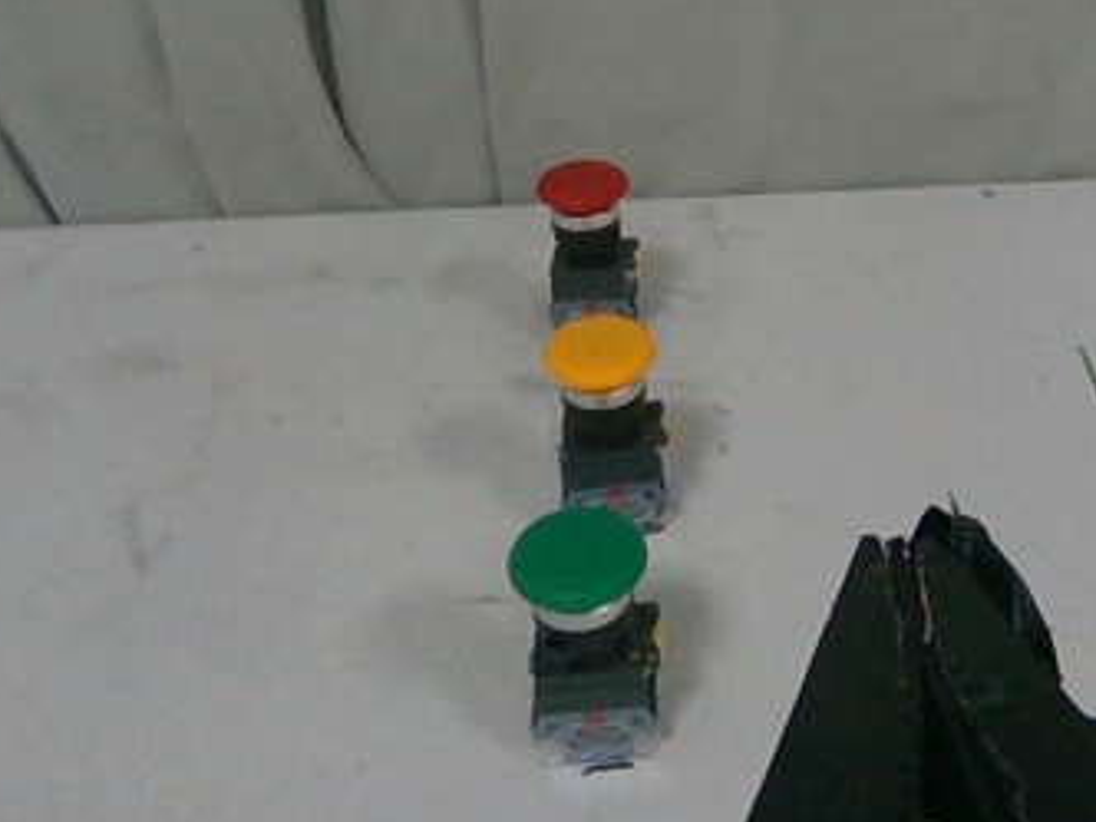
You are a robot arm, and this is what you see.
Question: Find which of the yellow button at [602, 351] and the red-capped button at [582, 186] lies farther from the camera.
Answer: The red-capped button.

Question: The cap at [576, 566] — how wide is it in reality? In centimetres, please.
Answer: 3.6 cm.

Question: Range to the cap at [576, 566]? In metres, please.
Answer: 0.354 m.

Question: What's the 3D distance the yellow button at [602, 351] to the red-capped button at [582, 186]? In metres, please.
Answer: 0.118 m.

